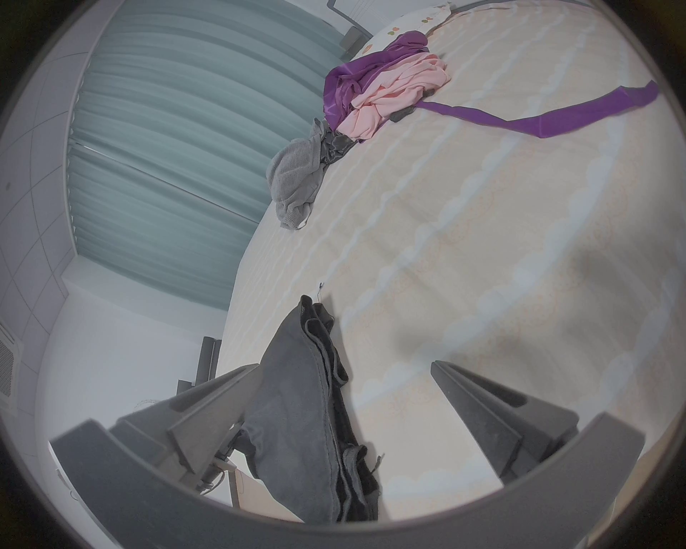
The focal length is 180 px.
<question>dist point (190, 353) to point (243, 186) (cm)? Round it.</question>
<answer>~219 centimetres</answer>
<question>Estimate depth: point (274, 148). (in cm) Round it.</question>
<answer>~123 centimetres</answer>
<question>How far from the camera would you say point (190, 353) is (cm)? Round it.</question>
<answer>~190 centimetres</answer>
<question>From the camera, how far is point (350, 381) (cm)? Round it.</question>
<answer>~15 centimetres</answer>
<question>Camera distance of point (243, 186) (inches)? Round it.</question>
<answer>~54 inches</answer>
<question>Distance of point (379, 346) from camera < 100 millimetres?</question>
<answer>no</answer>
